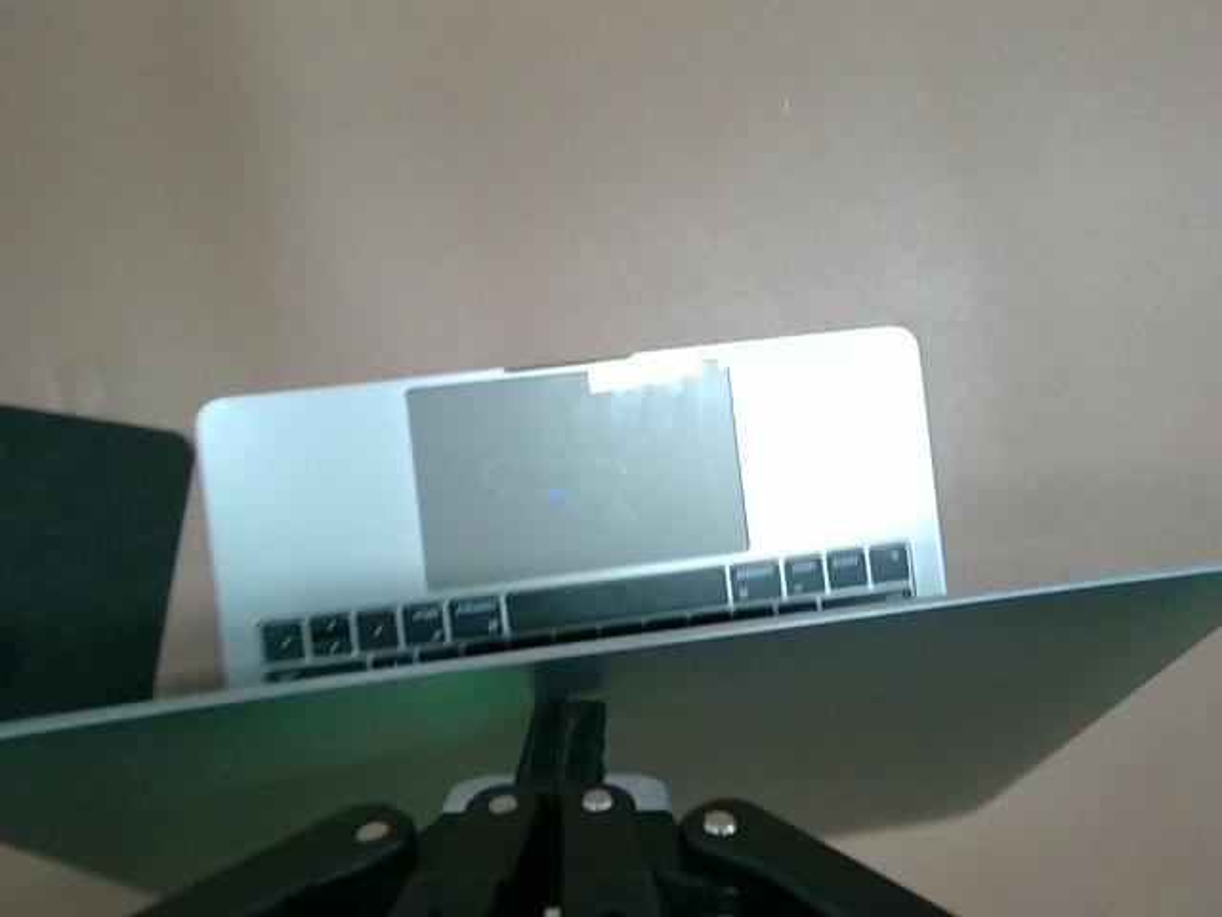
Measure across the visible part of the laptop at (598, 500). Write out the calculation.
Real span: about 30.4 cm
Edges: (210, 544), (931, 464)
Span in the image = sqrt((931 - 210)^2 + (544 - 464)^2) = 725 px
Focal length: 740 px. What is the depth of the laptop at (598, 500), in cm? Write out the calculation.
Depth = focal length * real span / span in the image = 740 * 30.4 / 725 = 31.0 cm
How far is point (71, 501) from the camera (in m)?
0.301
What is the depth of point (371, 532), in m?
0.303
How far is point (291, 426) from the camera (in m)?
0.302
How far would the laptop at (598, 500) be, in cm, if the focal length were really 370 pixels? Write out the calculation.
Depth = focal length * real span / span in the image = 370 * 30.4 / 725 = 15.5 cm
